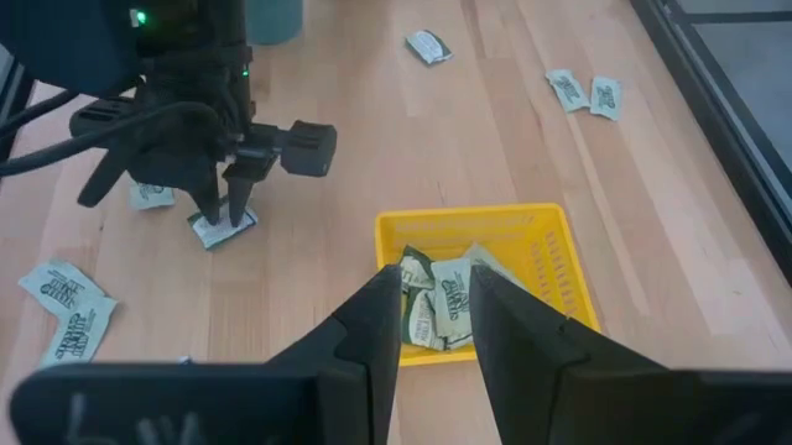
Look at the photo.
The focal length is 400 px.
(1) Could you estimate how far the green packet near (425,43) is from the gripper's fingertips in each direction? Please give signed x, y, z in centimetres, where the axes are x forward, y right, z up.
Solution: (36.0, 2.4, 22.8)
